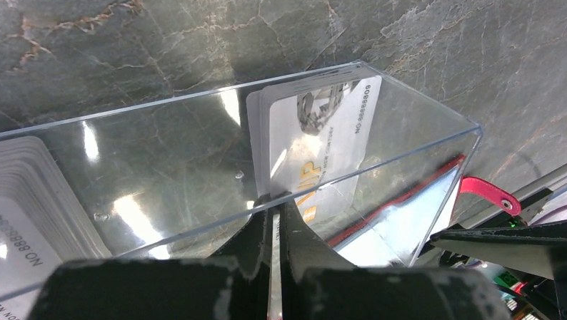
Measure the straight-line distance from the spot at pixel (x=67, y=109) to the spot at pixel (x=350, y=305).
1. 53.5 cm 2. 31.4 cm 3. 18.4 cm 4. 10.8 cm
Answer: 4. 10.8 cm
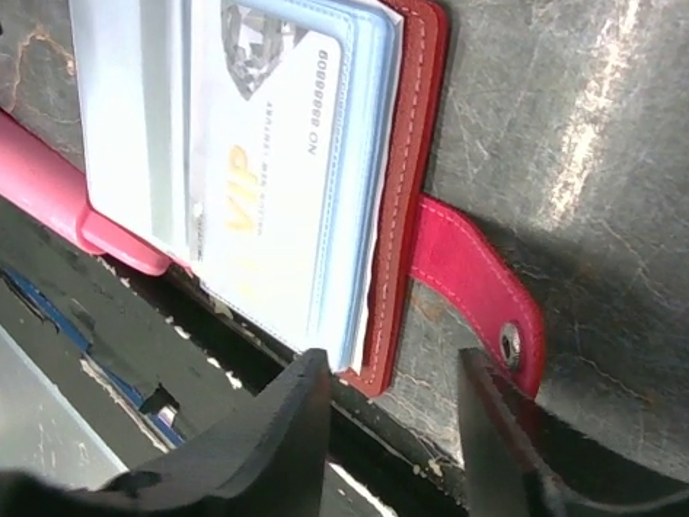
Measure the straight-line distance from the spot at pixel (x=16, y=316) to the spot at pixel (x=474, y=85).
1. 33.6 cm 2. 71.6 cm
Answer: 1. 33.6 cm
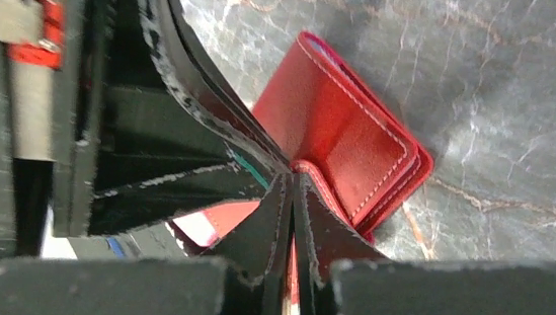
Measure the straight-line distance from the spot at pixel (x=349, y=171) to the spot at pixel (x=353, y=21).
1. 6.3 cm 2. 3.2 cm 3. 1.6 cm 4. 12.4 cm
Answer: 1. 6.3 cm
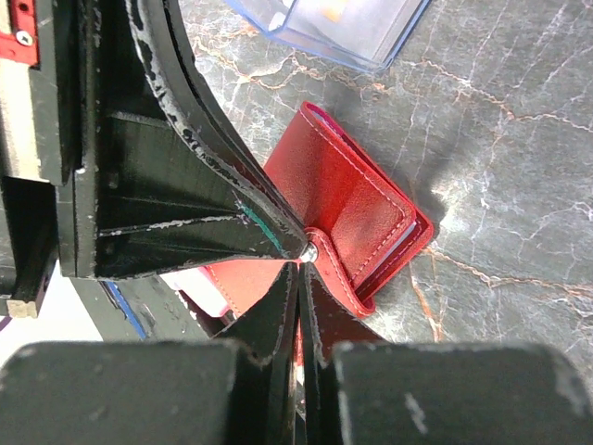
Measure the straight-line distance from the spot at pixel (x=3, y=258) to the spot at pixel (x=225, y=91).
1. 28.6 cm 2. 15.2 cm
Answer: 2. 15.2 cm
